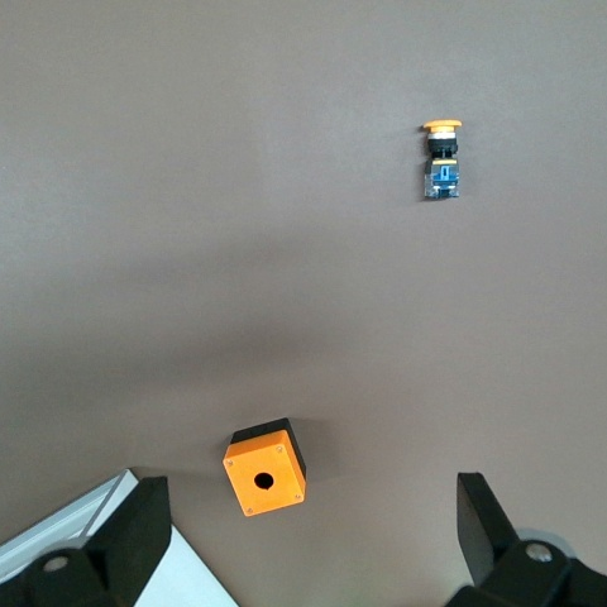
1. Tell me how the hand must move, in its own frame, to be at the button at pixel <441, 162>. Reply in plain English.
4.5 inches to the right, 6.5 inches up and 14.1 inches forward from the fingertips.
